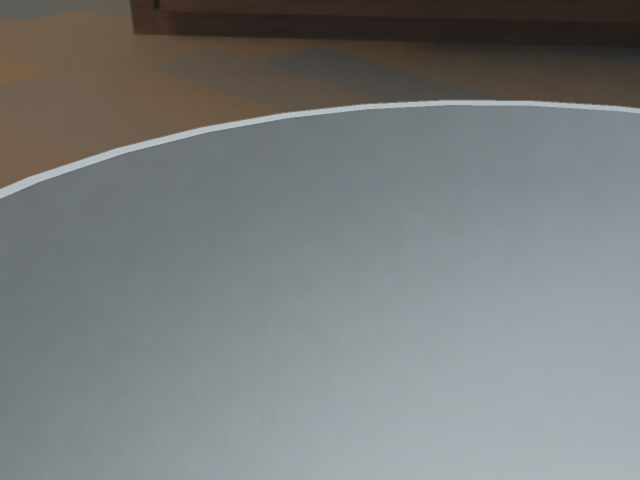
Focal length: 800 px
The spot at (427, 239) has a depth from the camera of 0.169 meters.
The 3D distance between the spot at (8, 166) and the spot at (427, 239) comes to 0.229 meters.
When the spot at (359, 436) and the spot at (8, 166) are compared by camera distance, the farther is the spot at (8, 166).
